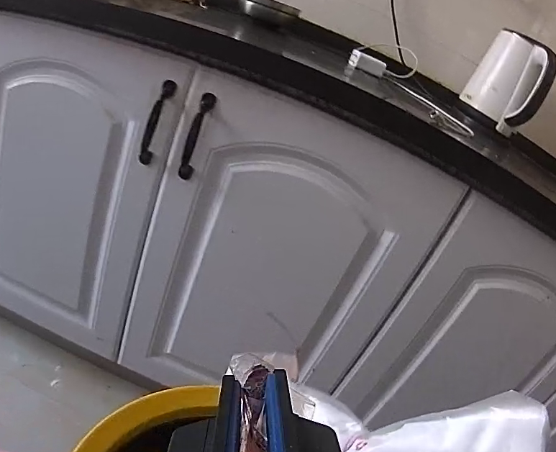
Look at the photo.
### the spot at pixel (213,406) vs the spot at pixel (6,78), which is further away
spot at pixel (6,78)

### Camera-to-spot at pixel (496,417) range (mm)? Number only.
146

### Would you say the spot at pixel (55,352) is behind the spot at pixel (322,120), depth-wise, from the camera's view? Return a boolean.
true

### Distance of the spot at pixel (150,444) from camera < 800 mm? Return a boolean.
true

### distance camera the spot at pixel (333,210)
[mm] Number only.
606

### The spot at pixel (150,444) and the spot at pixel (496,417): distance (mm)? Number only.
277

